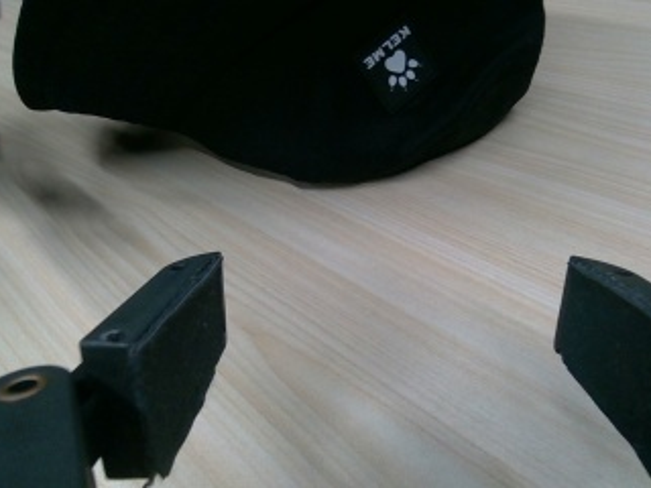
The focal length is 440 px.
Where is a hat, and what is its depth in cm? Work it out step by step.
Location: (253, 70)
Endpoints: (19, 92), (525, 92)
Size in pixels = 525 - 19 = 506 px
Physical size ≈ 24.1 cm
Distance from the camera = focal length * physical size / size in pixels = 440 * 24.1 / 506 = 21.0 cm
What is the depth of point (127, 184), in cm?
22.8
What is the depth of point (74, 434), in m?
0.050
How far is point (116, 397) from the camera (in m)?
0.062
